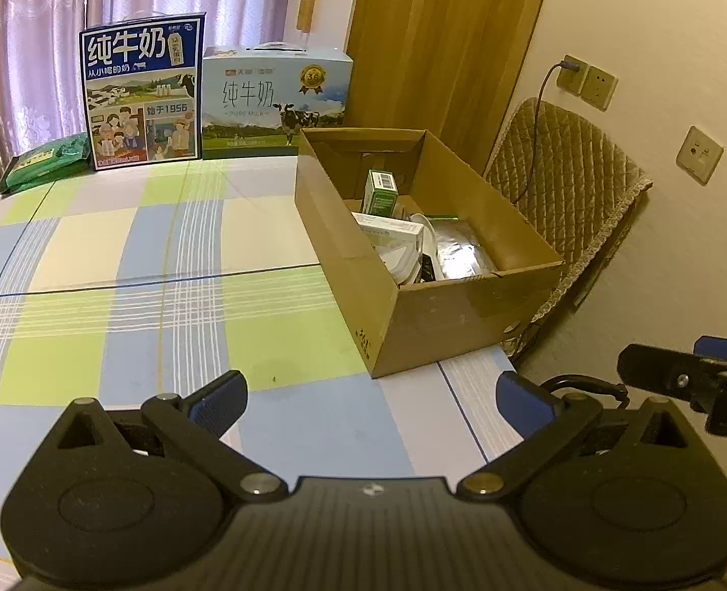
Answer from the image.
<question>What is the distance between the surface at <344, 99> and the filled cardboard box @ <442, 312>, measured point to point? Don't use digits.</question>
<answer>Fifty centimetres</answer>
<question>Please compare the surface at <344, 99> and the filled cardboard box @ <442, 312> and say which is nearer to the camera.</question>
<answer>The filled cardboard box @ <442, 312></answer>
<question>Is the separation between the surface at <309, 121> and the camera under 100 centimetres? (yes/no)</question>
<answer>Yes</answer>
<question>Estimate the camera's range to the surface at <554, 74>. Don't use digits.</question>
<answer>Seventy-seven centimetres</answer>
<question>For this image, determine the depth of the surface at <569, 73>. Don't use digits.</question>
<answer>Seventy-two centimetres</answer>
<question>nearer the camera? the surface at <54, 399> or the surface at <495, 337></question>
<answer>The surface at <54, 399></answer>
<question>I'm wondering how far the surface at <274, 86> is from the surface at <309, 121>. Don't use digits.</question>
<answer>Ten centimetres</answer>
